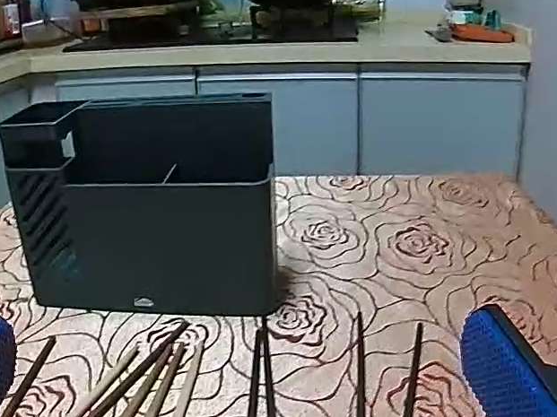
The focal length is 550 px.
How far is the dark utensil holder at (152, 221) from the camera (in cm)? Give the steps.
Physical size ≈ 17.1 cm
Edge pixels: (135, 99), (141, 312)
Size in the image = √((141 − 135)² + (312 − 99)²) = 213 px
Distance = focal length × physical size ÷ size in the image = 550 × 17.1 ÷ 213 = 44.2 cm
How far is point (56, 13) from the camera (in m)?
1.681
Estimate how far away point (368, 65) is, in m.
1.165
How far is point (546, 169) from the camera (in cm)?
99.7
